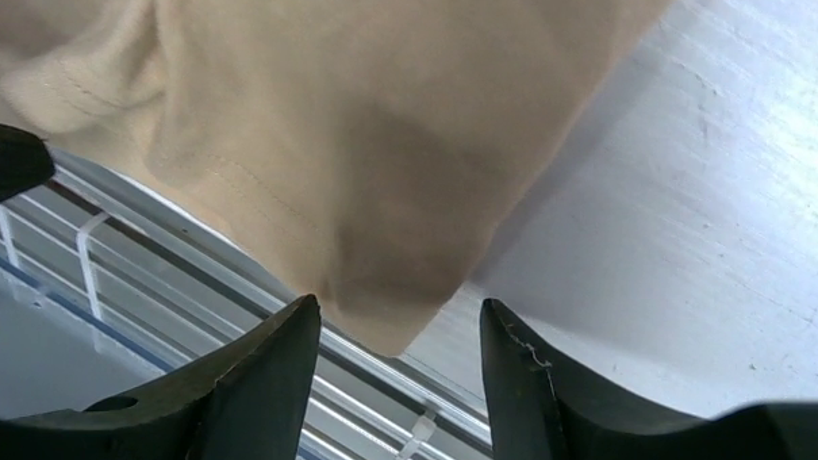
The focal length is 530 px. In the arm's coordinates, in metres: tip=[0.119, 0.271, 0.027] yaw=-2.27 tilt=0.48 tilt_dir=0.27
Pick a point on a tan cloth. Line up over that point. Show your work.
Tan cloth: at (353, 89)
Spot straight below the gripper: (400, 309)
Offset right in the image: about -0.007 m
Offset up in the image: about 0.064 m
Image right, in the arm's axes = (cos(yaw), sin(yaw)) = (cos(-2.27), sin(-2.27)) = (-0.644, -0.765)
Image up, in the arm's axes = (-sin(yaw), cos(yaw)) = (0.765, -0.644)
Move = offset right * image right + offset up * image up = -0.007 * (-0.644, -0.765) + 0.064 * (0.765, -0.644) = (0.053, -0.036) m
New position = tip + move = (0.119, 0.271) + (0.053, -0.036) = (0.172, 0.235) m
Length of the move = sqrt(0.053^2 + (-0.036)^2) = 0.064 m
Lined up already (within 0.02 m)? 0.064 >= 0.02, so no
